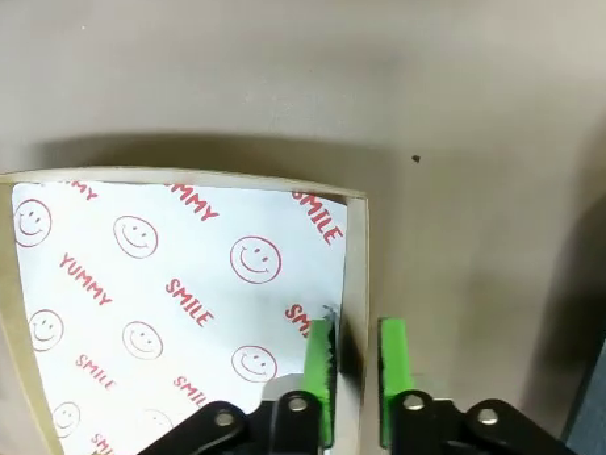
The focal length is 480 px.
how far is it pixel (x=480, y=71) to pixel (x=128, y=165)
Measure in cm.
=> 11.9
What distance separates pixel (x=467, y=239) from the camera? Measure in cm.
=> 14.8
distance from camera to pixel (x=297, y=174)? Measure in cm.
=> 14.9
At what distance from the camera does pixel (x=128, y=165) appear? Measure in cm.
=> 15.6
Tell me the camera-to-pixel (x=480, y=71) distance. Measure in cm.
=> 13.0
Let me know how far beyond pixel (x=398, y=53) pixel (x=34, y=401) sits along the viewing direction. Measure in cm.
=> 4.5
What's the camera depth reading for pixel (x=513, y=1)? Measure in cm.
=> 12.2
